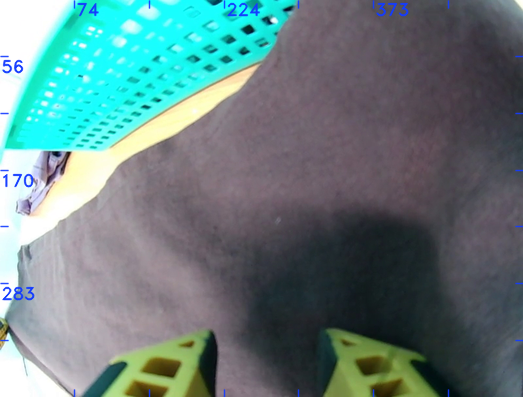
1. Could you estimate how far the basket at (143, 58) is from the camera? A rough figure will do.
Maybe 10 centimetres.
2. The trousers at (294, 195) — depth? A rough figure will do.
It's 11 centimetres away.
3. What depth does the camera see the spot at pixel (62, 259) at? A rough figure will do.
Close to 23 centimetres.
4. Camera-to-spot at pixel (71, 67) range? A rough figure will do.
About 9 centimetres.
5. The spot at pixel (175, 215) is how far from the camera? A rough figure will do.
Roughly 14 centimetres from the viewpoint.
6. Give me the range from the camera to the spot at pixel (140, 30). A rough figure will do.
Roughly 8 centimetres from the viewpoint.
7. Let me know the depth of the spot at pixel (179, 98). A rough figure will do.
That's 15 centimetres.
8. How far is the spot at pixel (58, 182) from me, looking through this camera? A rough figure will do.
The spot at pixel (58, 182) sits about 28 centimetres away.
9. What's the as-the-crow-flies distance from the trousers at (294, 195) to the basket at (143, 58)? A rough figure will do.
9 centimetres or so.
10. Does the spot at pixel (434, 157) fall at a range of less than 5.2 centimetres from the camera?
No
